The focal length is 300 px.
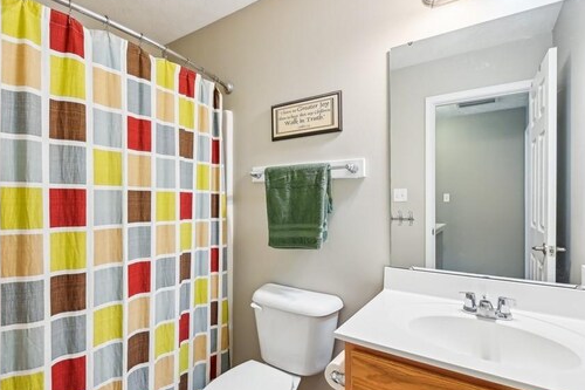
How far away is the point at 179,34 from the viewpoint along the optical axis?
205 centimetres

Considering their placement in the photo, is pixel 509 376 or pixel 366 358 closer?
pixel 509 376

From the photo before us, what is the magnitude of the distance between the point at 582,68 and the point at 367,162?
2.51 feet

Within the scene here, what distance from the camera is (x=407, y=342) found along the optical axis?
2.77ft

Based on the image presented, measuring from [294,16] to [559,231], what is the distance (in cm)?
150

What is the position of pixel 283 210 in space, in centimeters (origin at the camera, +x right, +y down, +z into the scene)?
(-5, 8, 149)

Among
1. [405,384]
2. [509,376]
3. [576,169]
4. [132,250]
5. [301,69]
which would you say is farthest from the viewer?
[301,69]

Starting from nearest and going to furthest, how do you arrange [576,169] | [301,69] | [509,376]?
[509,376] → [576,169] → [301,69]

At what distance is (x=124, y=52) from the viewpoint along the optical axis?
127cm

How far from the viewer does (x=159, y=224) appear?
1397 mm

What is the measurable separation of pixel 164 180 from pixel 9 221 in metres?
0.58

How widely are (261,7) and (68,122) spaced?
1.19 meters

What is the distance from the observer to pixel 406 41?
4.30 feet

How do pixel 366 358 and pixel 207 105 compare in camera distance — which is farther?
pixel 207 105

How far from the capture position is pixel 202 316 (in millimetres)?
1646

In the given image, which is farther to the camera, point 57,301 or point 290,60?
point 290,60

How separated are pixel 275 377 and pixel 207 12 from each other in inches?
79.0

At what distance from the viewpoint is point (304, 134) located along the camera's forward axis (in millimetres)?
1551

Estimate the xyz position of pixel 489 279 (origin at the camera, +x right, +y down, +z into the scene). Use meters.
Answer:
(0.74, 0.32, 1.14)

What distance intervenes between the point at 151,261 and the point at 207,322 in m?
0.56

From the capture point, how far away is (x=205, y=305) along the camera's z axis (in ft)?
5.44

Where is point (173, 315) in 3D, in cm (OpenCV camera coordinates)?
(-58, 59, 144)

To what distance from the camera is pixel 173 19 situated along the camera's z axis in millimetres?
1876
